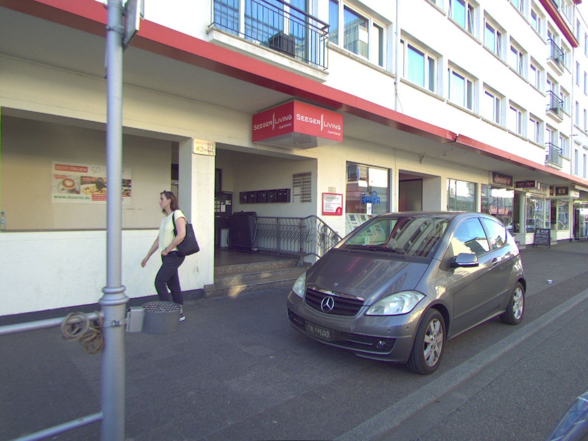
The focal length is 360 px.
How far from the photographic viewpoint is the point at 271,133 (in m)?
6.41

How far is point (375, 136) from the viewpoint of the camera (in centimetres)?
914

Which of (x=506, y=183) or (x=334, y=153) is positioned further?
(x=506, y=183)

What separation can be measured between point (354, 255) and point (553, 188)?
69.7 ft

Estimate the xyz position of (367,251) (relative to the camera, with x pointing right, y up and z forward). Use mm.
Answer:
(845, -342, 4193)

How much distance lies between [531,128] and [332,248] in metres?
18.4

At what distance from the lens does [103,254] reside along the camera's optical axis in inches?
211

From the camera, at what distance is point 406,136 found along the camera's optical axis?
9.06 m

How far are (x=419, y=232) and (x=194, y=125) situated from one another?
406cm

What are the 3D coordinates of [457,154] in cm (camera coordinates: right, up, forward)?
(528, 204, 1172)

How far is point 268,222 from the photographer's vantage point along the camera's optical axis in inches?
367

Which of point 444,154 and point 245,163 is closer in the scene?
point 245,163

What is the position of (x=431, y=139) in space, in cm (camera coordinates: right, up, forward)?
(355, 203, 939)

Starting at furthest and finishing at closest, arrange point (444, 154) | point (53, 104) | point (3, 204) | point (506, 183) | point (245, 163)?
point (506, 183) → point (444, 154) → point (245, 163) → point (3, 204) → point (53, 104)

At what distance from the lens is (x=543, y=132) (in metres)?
20.2

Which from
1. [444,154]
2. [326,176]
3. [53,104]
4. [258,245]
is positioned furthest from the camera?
[444,154]

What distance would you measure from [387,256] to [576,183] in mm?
22047

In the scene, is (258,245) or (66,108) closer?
(66,108)

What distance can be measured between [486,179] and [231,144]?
38.8 feet

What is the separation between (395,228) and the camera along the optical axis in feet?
18.9

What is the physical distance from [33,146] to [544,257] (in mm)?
16094

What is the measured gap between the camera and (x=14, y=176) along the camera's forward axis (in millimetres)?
6269

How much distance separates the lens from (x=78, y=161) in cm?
688
